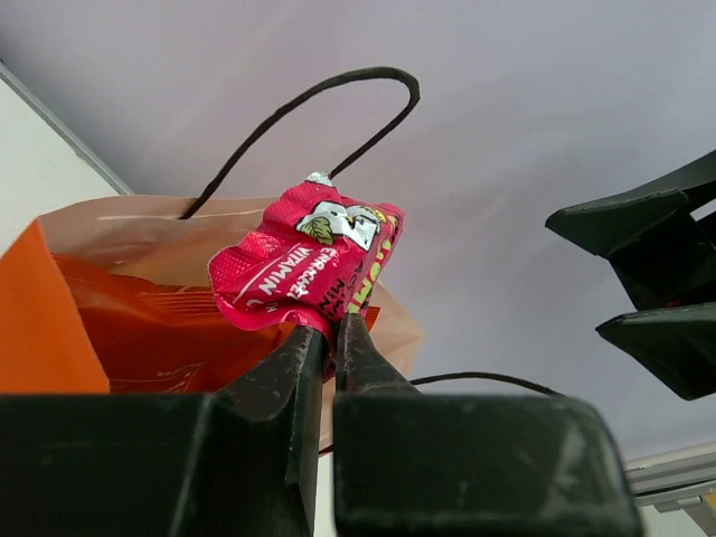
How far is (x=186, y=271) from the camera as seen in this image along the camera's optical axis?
22.7 centimetres

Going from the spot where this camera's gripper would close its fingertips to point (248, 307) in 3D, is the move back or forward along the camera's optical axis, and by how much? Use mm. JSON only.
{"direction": "back", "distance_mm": 20}

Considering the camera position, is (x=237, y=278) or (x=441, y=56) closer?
(x=237, y=278)

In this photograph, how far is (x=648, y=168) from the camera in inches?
17.23

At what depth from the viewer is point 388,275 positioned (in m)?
0.56

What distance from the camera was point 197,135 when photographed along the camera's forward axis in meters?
0.51

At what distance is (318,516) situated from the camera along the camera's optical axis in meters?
0.50

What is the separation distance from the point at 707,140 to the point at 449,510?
1.746 feet

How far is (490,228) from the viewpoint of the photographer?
1.650ft

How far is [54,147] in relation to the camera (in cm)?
46.1

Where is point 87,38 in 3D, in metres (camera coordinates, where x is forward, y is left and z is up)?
(0.468, 0.282, 0.253)

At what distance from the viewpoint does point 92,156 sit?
524 mm

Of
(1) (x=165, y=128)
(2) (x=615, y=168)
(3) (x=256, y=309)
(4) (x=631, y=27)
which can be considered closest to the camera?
(3) (x=256, y=309)

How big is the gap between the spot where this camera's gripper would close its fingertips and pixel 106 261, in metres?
0.11

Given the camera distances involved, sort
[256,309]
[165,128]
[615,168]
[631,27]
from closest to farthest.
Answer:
1. [256,309]
2. [631,27]
3. [615,168]
4. [165,128]

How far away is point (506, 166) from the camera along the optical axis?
46.4 centimetres

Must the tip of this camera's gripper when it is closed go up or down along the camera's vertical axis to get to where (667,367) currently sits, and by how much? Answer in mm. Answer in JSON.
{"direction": "down", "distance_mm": 31}

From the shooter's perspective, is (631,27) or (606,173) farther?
(606,173)

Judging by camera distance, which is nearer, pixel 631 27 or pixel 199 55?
pixel 631 27

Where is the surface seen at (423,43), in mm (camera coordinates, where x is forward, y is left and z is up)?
(420, -71, 221)

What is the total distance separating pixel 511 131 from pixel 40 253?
16.76 inches

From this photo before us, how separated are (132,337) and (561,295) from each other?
49.4 centimetres

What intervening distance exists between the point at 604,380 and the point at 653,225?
41.2 centimetres

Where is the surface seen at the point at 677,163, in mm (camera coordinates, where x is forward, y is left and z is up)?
(431, -325, 108)

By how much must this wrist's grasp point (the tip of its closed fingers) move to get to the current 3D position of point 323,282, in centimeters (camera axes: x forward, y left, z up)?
(-1.6, 0.2, 1.4)

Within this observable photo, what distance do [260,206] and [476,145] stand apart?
1.010 feet

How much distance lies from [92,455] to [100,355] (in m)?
0.16
